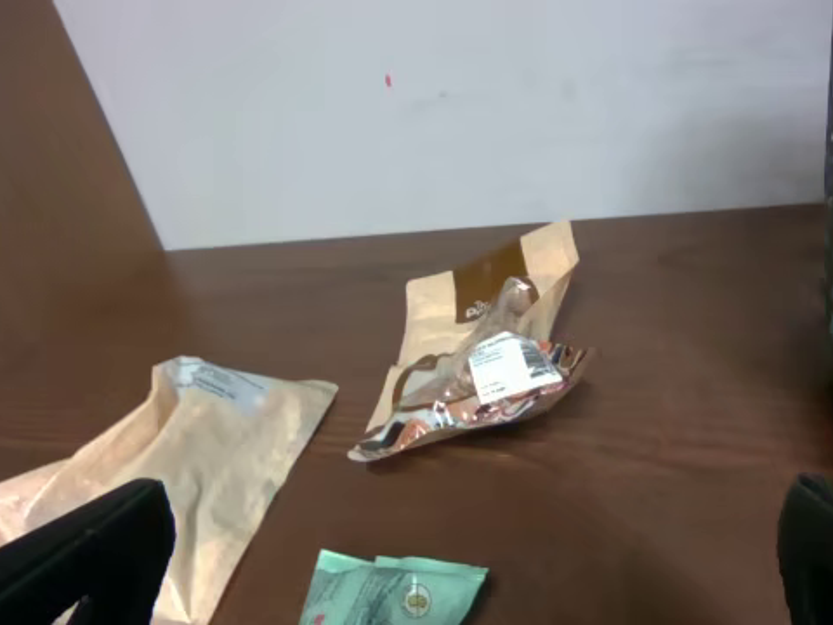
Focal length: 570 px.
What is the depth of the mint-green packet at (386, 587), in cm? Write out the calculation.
Actual span ≈ 7.5 cm
Endpoints: (311, 587), (479, 587)
Apparent span = 479 - 311 = 168 px
Depth = focal length * actual span / apparent span = 570 * 7.5 / 168 = 25.4 cm
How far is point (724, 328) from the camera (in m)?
0.407
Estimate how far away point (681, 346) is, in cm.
39.8
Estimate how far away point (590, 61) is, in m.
0.531
